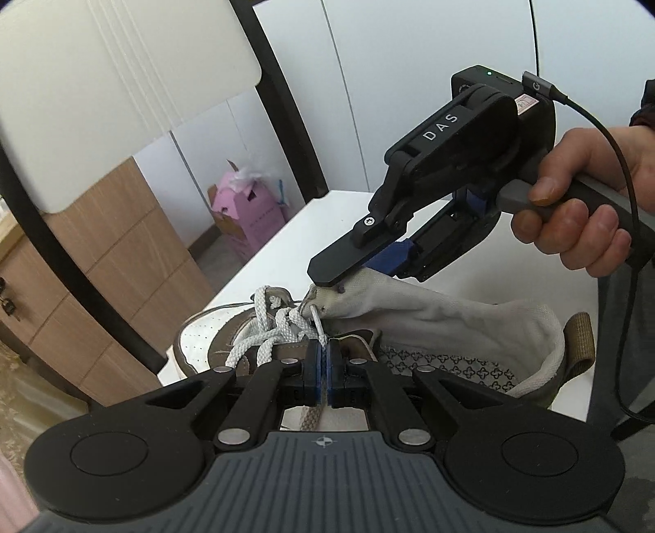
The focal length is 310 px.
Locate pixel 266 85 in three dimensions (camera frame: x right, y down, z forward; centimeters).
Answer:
(-7.2, -23.9, 33.2)

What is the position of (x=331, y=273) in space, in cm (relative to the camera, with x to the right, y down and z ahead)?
(0.4, 0.0, 15.0)

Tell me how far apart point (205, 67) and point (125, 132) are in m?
0.116

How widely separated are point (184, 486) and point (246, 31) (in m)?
0.414

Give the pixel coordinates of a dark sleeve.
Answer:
(645,105)

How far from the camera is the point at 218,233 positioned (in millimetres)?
1200

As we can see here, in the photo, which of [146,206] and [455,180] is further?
[146,206]

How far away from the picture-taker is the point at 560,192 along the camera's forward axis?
0.408 feet

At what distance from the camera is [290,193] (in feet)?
2.678

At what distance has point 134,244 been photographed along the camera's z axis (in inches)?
20.73

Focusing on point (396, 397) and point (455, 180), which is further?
point (455, 180)

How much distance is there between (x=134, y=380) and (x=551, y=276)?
762 millimetres

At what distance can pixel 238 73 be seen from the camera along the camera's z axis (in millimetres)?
293

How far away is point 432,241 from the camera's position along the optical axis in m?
0.190

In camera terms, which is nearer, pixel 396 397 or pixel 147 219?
pixel 396 397

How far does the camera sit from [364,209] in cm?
38.2

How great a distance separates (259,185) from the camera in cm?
78.7

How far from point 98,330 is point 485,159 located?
660mm
